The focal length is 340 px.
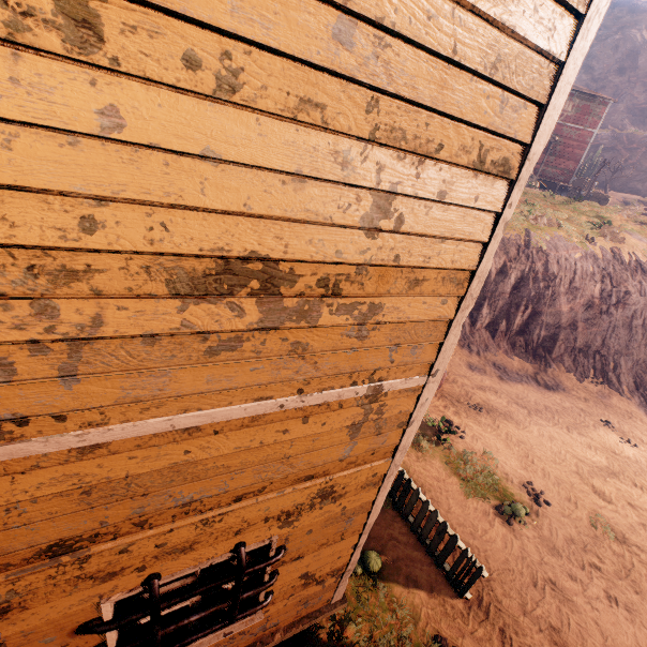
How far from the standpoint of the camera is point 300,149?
5.30 ft

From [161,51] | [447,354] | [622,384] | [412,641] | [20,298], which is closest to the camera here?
[161,51]

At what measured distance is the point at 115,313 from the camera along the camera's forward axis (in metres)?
1.59

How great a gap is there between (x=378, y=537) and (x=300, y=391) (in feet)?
19.9

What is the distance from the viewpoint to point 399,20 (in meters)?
1.54

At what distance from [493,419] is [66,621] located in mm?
11659

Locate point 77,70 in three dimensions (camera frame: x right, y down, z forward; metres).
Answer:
(-0.82, -0.85, 1.17)

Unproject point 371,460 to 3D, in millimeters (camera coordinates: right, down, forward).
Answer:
(473, 1360, 3367)

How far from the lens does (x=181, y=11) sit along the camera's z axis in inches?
47.4

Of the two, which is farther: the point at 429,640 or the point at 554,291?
the point at 554,291

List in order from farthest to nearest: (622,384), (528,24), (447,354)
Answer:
1. (622,384)
2. (447,354)
3. (528,24)

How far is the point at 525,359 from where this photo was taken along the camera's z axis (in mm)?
15338

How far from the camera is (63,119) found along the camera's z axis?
1201mm

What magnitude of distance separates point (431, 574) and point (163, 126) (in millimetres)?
8018

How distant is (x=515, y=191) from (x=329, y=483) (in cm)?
284

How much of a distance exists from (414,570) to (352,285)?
22.2 ft

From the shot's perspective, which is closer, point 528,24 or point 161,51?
point 161,51

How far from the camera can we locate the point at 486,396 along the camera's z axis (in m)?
12.5

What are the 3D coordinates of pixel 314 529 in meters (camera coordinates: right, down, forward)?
(-0.09, 2.15, 3.51)

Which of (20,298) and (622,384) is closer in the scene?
(20,298)

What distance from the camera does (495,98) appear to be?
197 cm

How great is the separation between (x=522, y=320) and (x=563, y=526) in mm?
9972

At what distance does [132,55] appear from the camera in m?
1.20
